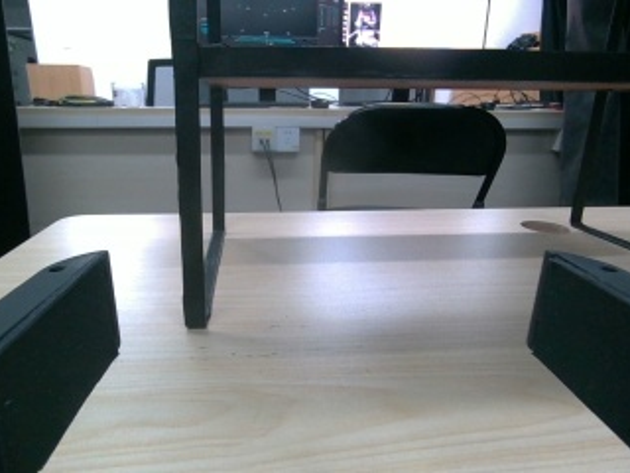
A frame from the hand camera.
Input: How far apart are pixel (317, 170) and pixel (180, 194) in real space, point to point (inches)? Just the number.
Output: 54.8
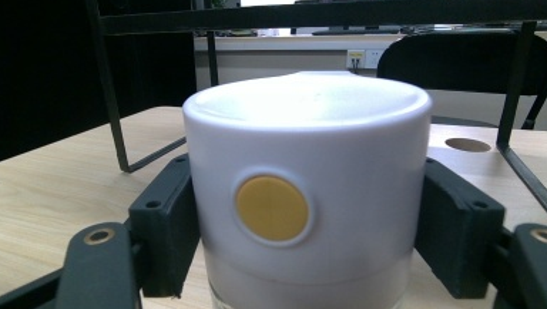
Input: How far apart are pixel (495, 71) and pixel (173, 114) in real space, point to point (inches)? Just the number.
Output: 32.0
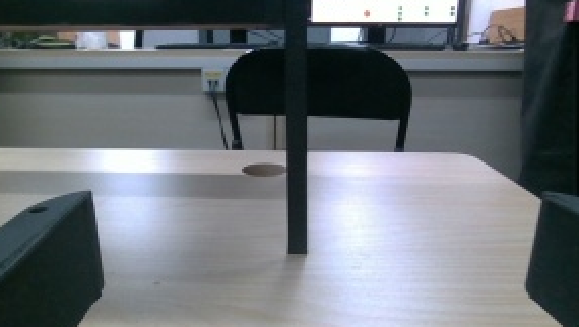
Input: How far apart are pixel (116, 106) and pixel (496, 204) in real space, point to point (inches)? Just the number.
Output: 57.4
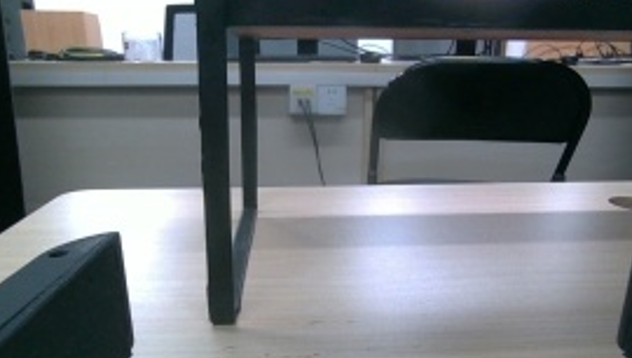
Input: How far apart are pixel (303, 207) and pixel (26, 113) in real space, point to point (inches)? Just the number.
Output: 50.3
